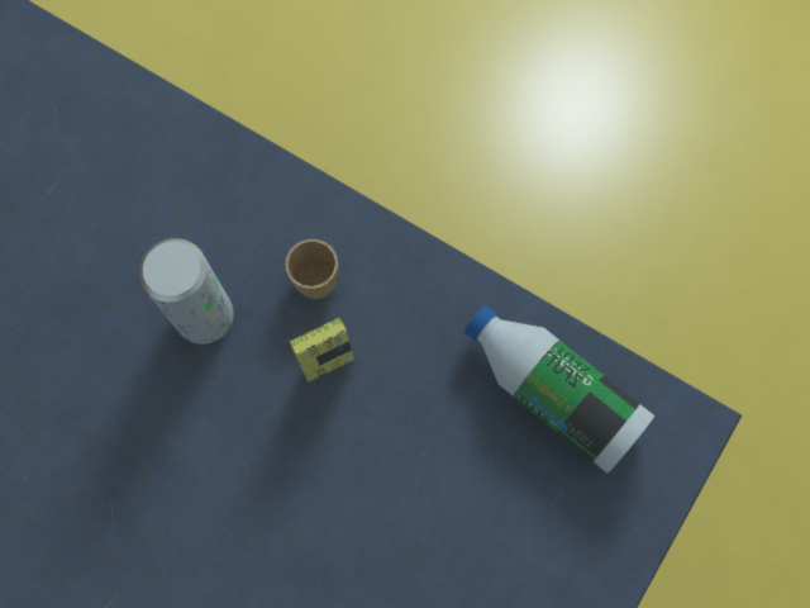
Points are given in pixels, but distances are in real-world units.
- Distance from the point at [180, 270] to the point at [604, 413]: 358 mm
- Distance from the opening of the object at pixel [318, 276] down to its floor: 41 mm
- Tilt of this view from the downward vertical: 17 degrees
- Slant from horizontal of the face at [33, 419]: 0 degrees
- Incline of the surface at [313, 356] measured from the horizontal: 90 degrees
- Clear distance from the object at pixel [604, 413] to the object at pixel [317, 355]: 98 mm
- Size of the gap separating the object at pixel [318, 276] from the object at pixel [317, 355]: 47 mm
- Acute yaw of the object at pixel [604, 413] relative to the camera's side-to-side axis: 41 degrees
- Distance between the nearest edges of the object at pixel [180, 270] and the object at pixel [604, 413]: 207 mm
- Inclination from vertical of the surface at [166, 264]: 90 degrees
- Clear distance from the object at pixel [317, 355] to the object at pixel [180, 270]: 75 mm
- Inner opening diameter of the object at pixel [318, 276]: 41 mm
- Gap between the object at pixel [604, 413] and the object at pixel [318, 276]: 121 mm
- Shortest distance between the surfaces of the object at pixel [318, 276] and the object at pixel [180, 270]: 57 mm
